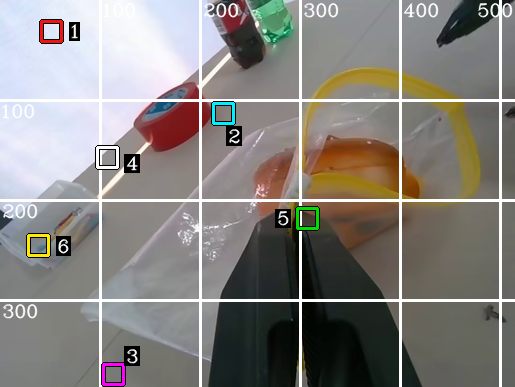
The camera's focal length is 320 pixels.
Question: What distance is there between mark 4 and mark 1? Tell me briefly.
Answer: Roughly 32.5cm in a straight line.

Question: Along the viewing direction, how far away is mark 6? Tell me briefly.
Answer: Maybe 39.0cm.

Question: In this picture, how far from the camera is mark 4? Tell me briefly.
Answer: Approximately 56.2cm.

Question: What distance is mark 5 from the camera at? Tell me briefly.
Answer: Somewhere near 8.9cm.

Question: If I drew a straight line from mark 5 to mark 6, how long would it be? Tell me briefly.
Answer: roughly 41.9cm

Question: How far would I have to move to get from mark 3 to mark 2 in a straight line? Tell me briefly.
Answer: They're about 34.6cm apart.

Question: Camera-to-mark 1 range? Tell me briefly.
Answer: I'd say 64.5cm.

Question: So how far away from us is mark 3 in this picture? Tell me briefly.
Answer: The camera is 21.1cm from mark 3.

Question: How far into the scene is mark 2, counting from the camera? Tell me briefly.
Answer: Approximately 45.7cm.

